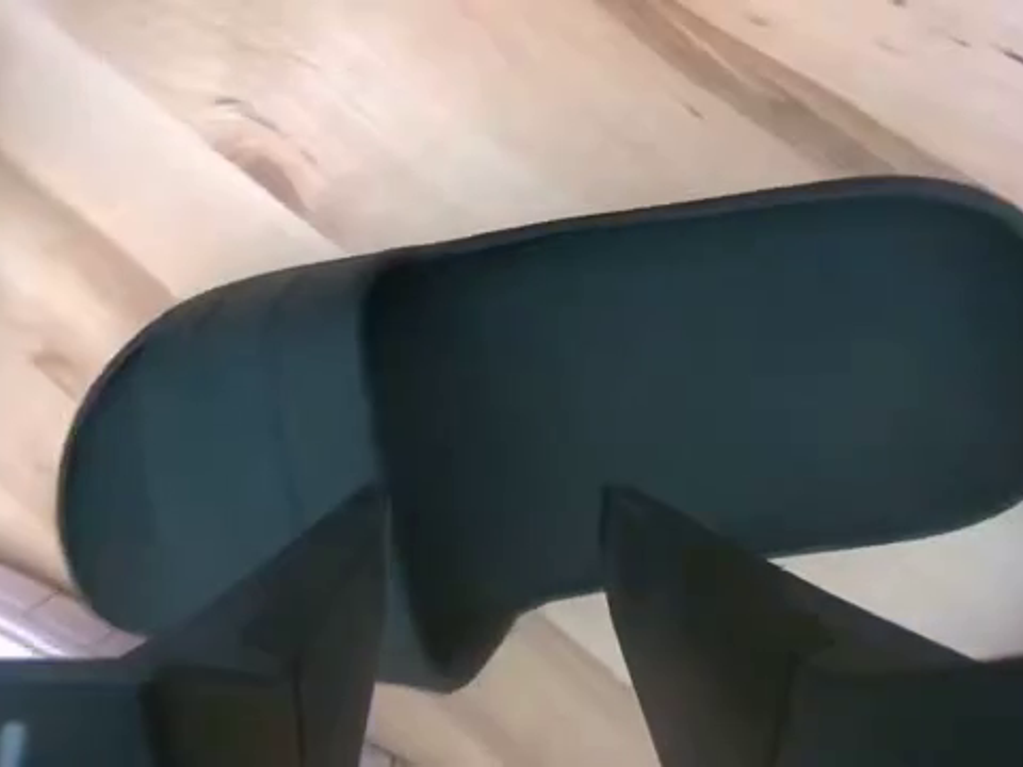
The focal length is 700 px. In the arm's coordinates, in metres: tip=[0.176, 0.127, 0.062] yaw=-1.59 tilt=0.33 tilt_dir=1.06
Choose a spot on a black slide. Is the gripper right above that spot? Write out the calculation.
Black slide: at (787, 354)
Where the gripper would land: (556, 420)
Gap right in the image ≈ 0.049 m
Gap up in the image ≈ 0.017 m
Image right, in the arm's axes = (cos(yaw), sin(yaw)) = (cos(-1.59), sin(-1.59)) = (-0.019, -1.000)
Image up, in the arm's axes = (-sin(yaw), cos(yaw)) = (1.000, -0.019)
Move = gap right × image right + gap up × image up = 0.049 × (-0.019, -1.000) + 0.017 × (1.000, -0.019) = (0.016, -0.049) m
New position = tip + move = (0.176, 0.127) + (0.016, -0.049) = (0.192, 0.078) m
Distance to move = √(0.016² + (-0.049)²) = 0.052 m
Lined up (within 0.02 m)? 0.052 ≥ 0.02, so no
